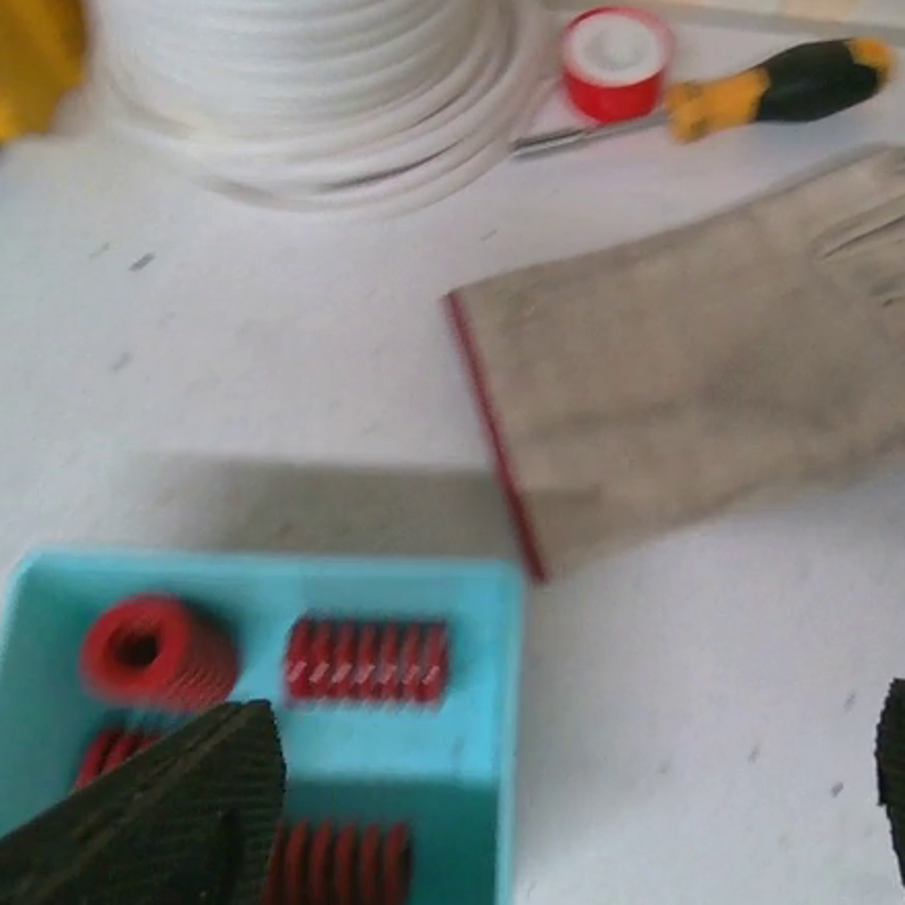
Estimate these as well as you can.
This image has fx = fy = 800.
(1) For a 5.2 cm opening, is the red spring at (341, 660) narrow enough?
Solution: yes
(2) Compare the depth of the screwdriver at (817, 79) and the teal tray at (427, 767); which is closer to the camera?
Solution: the teal tray
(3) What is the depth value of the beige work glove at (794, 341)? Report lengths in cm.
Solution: Its depth is about 31.7 cm.
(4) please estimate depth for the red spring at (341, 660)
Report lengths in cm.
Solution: Depth: 25.6 cm.
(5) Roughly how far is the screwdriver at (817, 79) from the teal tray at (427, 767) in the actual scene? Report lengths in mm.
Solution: Roughly 334 mm in a straight line.
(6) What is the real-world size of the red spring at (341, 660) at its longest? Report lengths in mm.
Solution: 52 mm, roughly.
